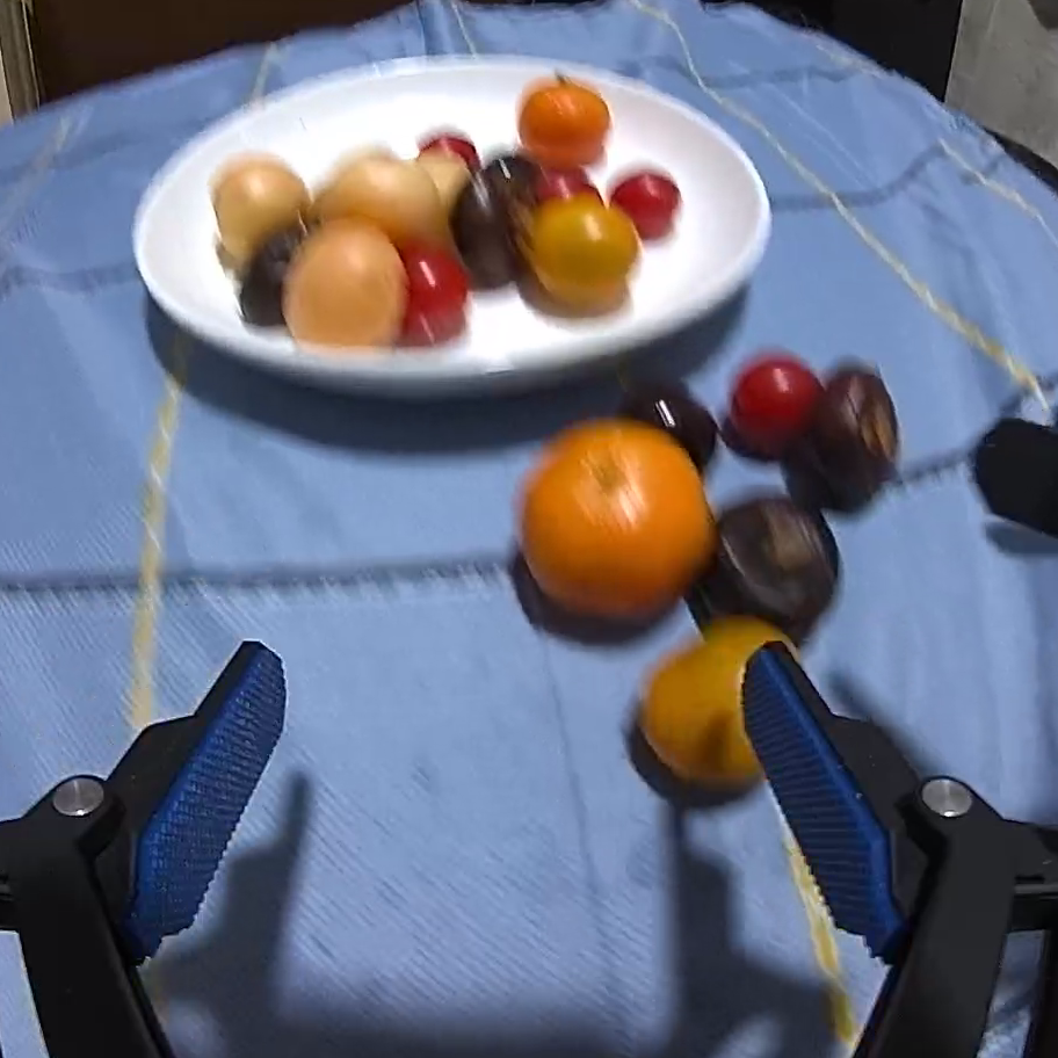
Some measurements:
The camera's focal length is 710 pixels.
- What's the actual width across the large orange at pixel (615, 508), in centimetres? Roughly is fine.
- 5 cm
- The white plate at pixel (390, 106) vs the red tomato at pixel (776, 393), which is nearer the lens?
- the red tomato
